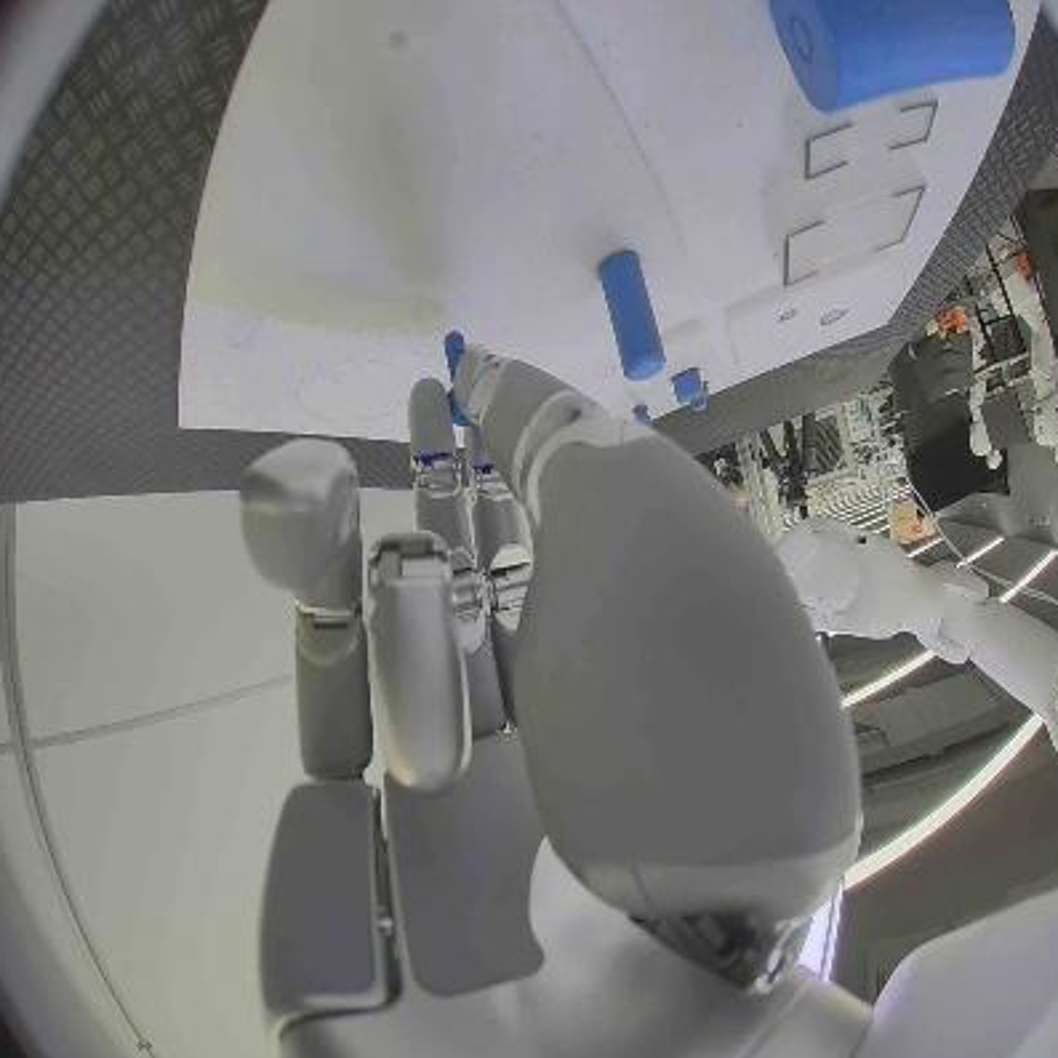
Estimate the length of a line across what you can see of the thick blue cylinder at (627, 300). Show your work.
Real size ≈ 4.2 cm
Edges: (616, 255), (647, 376)
Size in the image = sqrt((647 - 616)^2 + (376 - 255)^2) = 125 px
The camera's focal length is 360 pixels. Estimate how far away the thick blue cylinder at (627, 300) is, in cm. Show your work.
Distance from the camera = focal length * real size / size in the image = 360 * 4.2 / 125 = 12.1 cm
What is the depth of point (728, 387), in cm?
34.1
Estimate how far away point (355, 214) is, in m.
0.08
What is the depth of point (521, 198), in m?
0.10
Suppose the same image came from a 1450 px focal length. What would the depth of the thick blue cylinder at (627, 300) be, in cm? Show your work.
Distance from the camera = focal length * real size / size in the image = 1450 * 4.2 / 125 = 48.7 cm
